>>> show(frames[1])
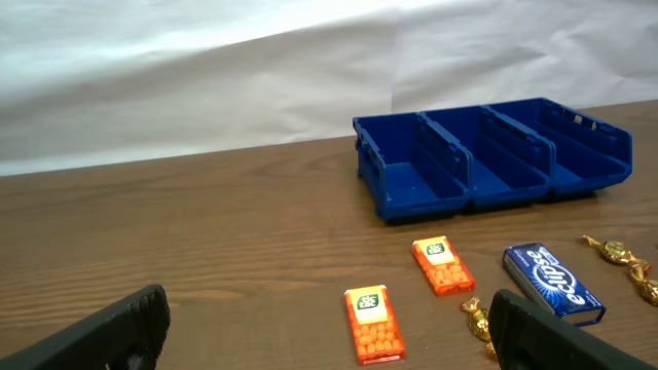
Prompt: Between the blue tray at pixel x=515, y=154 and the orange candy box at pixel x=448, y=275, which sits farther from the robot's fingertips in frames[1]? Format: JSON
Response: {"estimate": "blue tray"}

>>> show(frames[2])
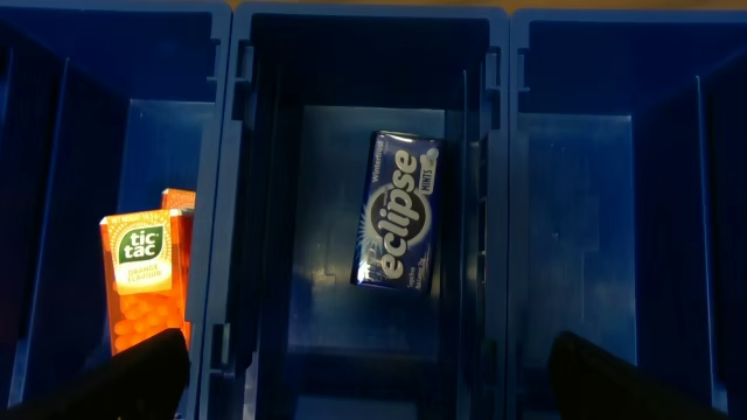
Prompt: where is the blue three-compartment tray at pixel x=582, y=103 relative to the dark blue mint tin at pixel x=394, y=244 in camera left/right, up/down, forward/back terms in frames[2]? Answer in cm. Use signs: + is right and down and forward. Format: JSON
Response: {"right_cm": 9.7, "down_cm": -7.1, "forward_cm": 1.1}

